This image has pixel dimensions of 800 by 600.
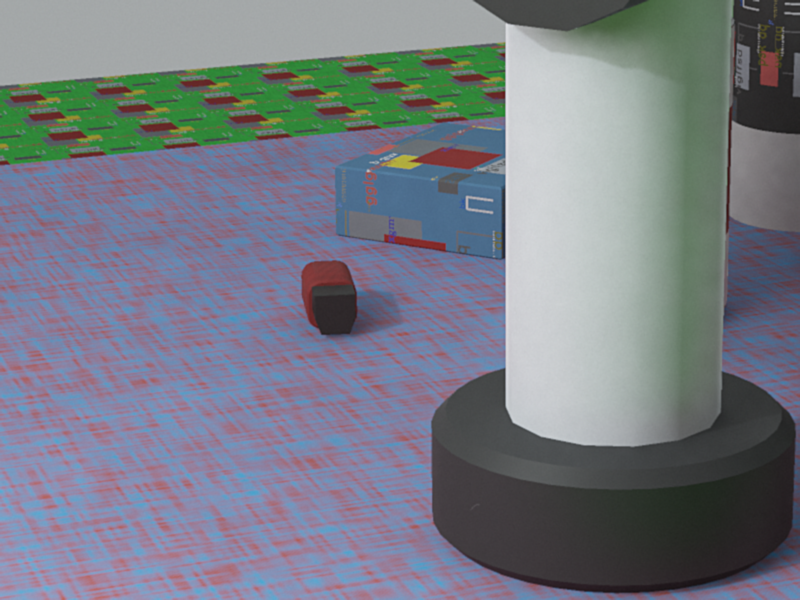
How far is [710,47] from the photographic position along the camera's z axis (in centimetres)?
63.3

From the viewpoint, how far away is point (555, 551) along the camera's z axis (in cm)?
64.4

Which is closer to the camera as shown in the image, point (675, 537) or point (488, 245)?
point (675, 537)

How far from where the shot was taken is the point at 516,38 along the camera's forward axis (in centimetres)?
64.0

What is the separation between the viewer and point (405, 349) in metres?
0.846

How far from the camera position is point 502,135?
3.355 feet

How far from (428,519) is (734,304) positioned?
0.758 feet

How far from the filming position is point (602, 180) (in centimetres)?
63.3

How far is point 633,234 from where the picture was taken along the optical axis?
636mm

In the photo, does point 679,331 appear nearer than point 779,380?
Yes

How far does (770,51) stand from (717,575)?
36.5cm

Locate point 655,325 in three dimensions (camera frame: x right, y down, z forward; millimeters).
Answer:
(67, 7, 646)

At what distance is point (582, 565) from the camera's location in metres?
0.642

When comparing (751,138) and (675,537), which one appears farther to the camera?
(751,138)

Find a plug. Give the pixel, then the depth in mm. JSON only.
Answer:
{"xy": [329, 296], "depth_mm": 853}

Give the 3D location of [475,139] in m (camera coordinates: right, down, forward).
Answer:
(0.031, -0.067, 1.016)

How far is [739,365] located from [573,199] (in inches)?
8.09

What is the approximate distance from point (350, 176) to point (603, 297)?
0.343m
